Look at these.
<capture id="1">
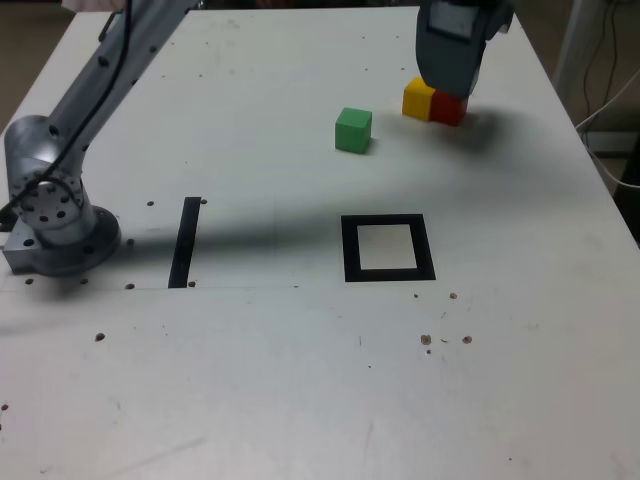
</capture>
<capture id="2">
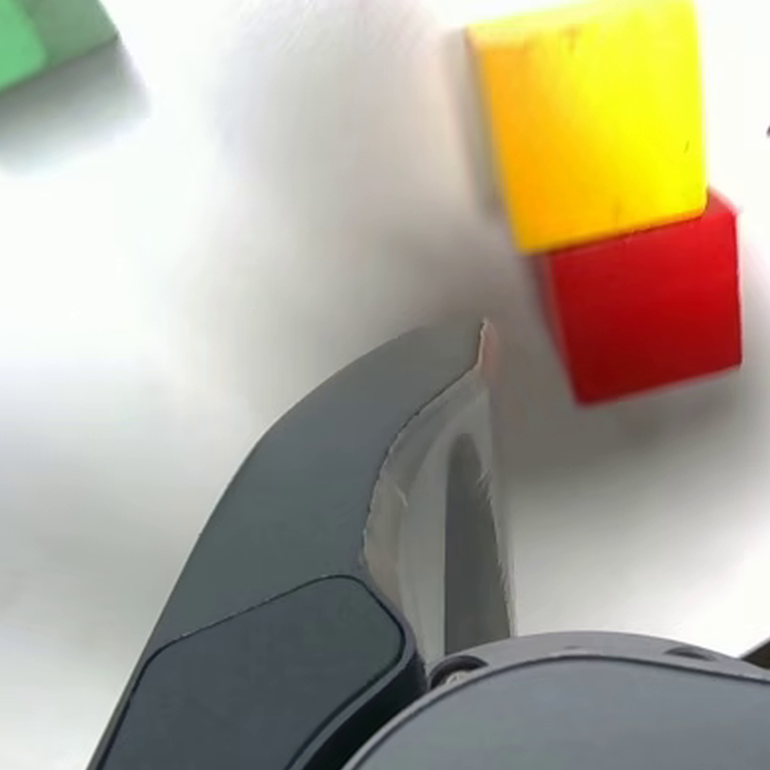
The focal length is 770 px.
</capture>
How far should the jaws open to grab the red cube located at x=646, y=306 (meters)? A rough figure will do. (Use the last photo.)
About 0.04m.
